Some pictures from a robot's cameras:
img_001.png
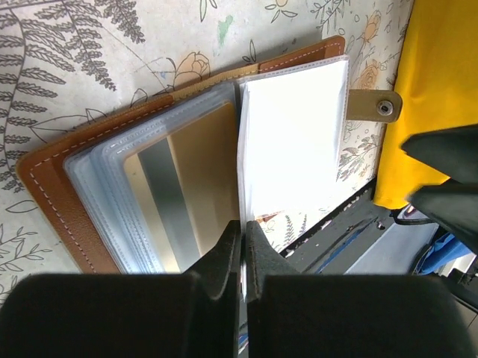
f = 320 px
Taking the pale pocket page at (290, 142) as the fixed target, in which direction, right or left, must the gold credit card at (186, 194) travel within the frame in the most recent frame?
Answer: right
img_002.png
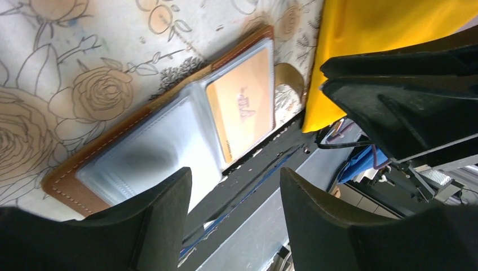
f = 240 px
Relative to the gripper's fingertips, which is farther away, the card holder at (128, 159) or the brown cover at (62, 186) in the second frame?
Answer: brown cover
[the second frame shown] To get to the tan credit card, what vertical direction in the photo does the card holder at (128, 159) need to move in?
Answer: up
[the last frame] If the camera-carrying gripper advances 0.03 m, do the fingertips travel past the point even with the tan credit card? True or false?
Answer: False
